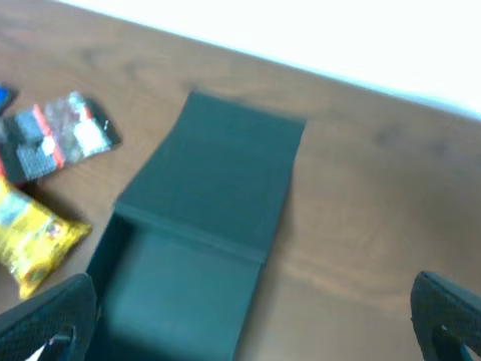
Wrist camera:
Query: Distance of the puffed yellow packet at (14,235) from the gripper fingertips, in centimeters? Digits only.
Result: 44.9
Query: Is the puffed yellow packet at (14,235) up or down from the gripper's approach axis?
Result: down
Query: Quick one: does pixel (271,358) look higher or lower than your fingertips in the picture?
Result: lower
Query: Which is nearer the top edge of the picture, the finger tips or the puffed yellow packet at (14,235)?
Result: the puffed yellow packet at (14,235)
